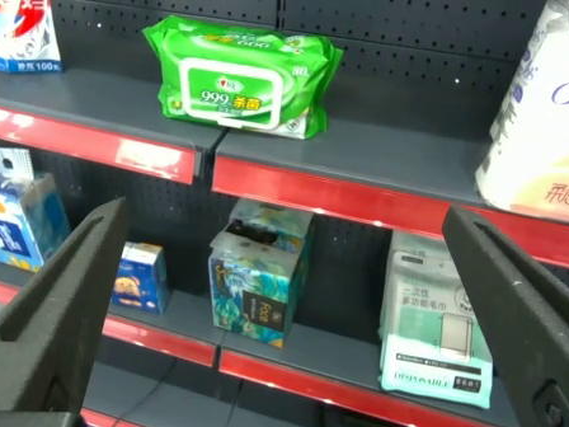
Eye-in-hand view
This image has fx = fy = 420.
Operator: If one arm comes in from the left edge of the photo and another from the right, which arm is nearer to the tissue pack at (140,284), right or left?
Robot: left
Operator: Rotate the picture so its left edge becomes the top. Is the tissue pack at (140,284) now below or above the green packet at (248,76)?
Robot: above
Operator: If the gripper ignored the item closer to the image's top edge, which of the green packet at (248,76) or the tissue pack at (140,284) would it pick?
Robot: the tissue pack
